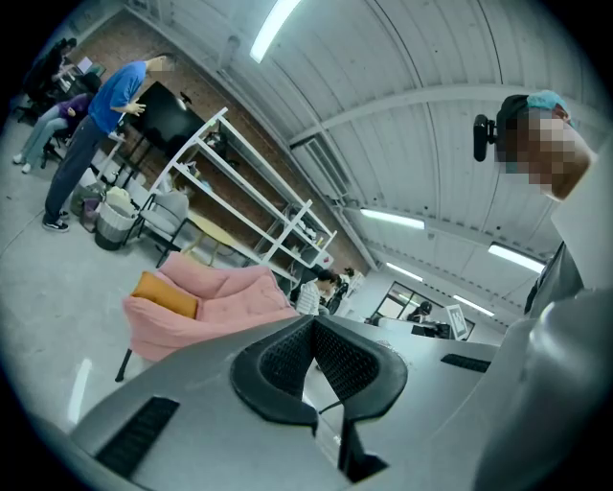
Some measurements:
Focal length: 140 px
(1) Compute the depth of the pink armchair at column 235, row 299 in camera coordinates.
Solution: About 88.2 centimetres.
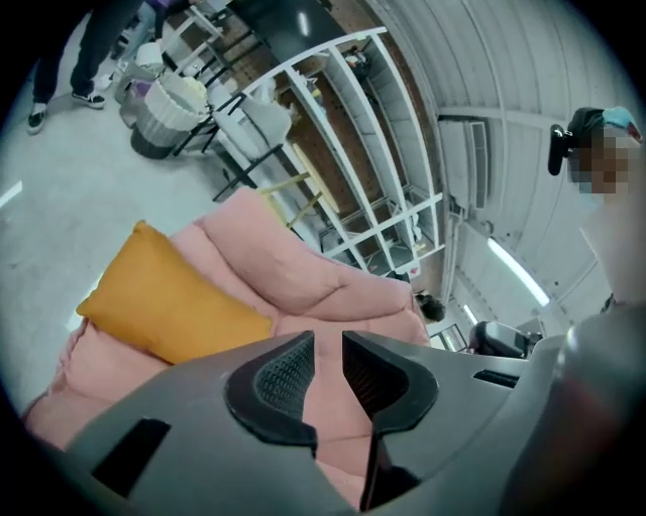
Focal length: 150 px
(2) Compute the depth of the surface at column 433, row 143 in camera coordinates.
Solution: About 179.1 centimetres.
